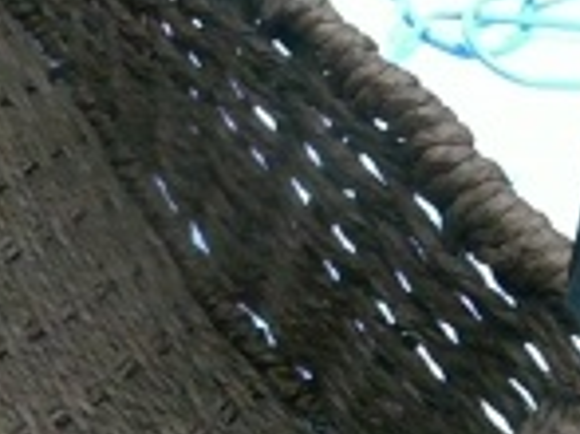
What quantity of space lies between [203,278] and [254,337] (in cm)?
2.3

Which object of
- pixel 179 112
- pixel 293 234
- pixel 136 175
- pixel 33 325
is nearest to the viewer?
pixel 293 234

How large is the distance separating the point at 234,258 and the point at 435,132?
0.10 m

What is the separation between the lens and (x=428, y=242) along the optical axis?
0.479 ft

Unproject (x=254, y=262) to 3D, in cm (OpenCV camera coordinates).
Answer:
(-1.0, 1.2, 21.6)

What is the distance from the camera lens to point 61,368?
22.7cm

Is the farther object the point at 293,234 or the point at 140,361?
the point at 140,361

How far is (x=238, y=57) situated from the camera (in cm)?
17.3

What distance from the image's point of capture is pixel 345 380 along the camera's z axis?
20.2cm

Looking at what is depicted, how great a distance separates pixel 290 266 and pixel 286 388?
0.151 ft

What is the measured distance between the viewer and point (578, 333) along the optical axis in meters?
0.12

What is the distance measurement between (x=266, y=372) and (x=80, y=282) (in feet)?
0.20

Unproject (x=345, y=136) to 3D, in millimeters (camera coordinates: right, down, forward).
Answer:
(9, -14, 155)

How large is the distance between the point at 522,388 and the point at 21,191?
168mm

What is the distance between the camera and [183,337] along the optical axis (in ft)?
0.78

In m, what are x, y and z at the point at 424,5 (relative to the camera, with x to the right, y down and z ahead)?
(0.050, -0.080, 0.334)

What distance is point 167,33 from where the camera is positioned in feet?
0.65

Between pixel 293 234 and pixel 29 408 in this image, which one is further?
pixel 29 408

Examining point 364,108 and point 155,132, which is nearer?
point 364,108

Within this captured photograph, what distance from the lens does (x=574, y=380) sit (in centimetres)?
12.7

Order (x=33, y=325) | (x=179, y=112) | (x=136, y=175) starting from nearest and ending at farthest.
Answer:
(x=179, y=112) → (x=33, y=325) → (x=136, y=175)

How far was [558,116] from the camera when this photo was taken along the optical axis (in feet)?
1.02

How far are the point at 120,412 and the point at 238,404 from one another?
0.03 meters
